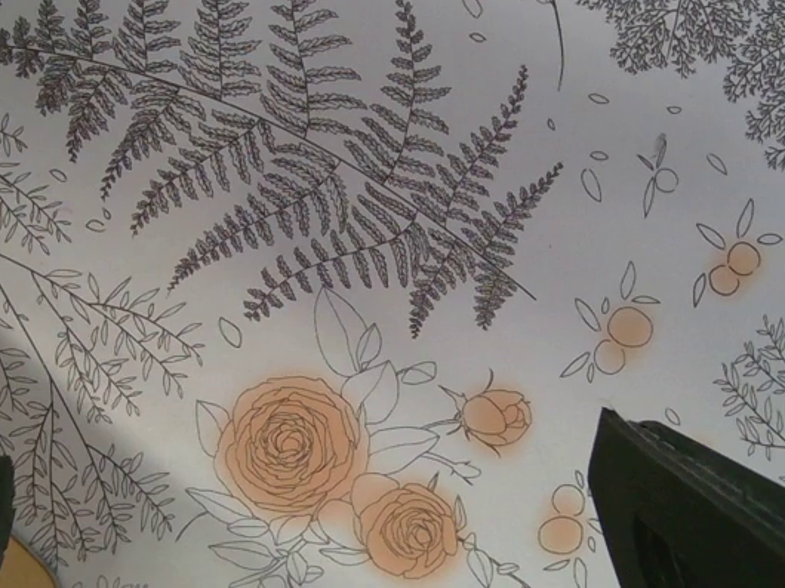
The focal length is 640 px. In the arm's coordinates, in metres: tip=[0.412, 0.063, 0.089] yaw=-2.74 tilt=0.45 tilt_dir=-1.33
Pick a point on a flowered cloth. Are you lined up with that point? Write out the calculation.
Flowered cloth: at (338, 174)
Where the gripper would land: (298, 363)
Offset right in the picture ≈ 0.011 m
Offset up in the picture ≈ 0.052 m
Picture right, in the arm's axes = (cos(yaw), sin(yaw)) = (cos(-2.74), sin(-2.74)) = (-0.920, -0.391)
Picture up, in the arm's axes = (-sin(yaw), cos(yaw)) = (0.391, -0.920)
Move = offset right · picture right + offset up · picture up = 0.011 · (-0.920, -0.391) + 0.052 · (0.391, -0.920) = (0.010, -0.052) m
Target = tip + move = (0.412, 0.063) + (0.010, -0.052) = (0.422, 0.011) m
Length of the move = √(0.010² + (-0.052)²) = 0.053 m
Lined up (within 0.02 m)? 0.053 ≥ 0.02, so no
